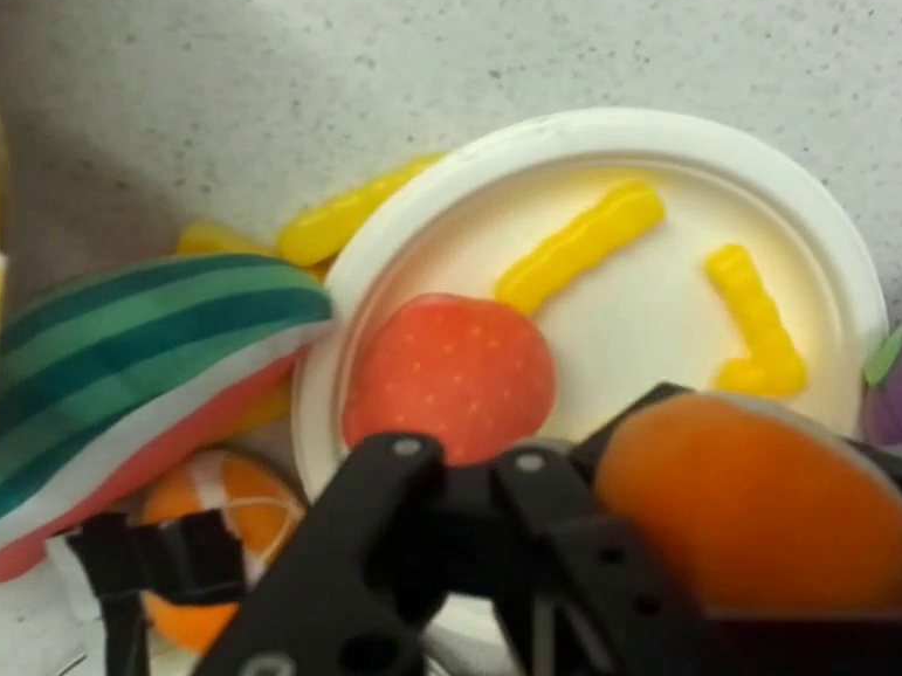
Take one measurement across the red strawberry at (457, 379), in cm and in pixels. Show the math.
Actual span ≈ 5.3 cm
Edge pixels: (355, 362), (555, 396)
Span in the image = √((555 - 355)² + (396 - 362)²) = 203 px
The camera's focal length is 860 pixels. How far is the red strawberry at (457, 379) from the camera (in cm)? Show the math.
Distance from the camera = focal length · actual span / span in the image = 860 · 5.3 / 203 = 22.5 cm
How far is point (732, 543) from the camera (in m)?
0.110
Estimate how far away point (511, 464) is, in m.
0.125
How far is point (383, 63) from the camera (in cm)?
22.5
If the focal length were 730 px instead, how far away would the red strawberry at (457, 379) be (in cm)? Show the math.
Distance from the camera = focal length · actual span / span in the image = 730 · 5.3 / 203 = 19.1 cm
